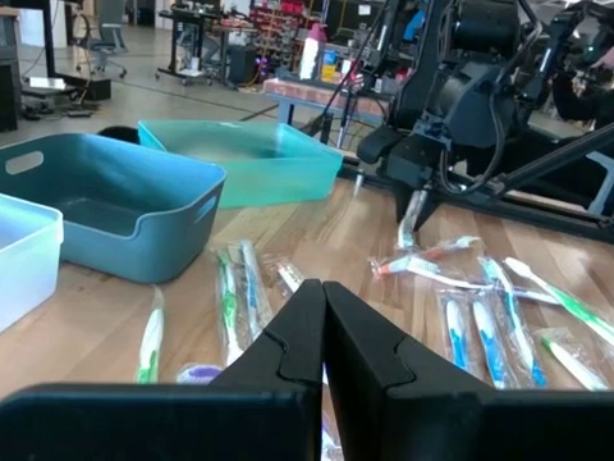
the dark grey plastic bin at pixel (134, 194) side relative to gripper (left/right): left
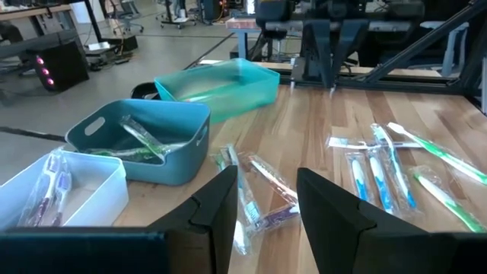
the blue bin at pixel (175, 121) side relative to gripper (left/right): left
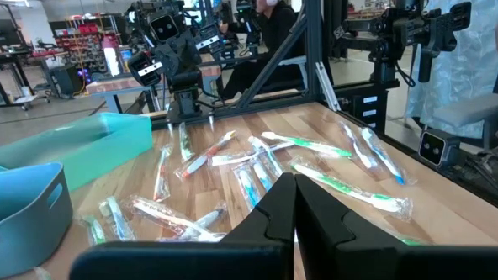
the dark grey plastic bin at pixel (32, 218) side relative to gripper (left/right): left
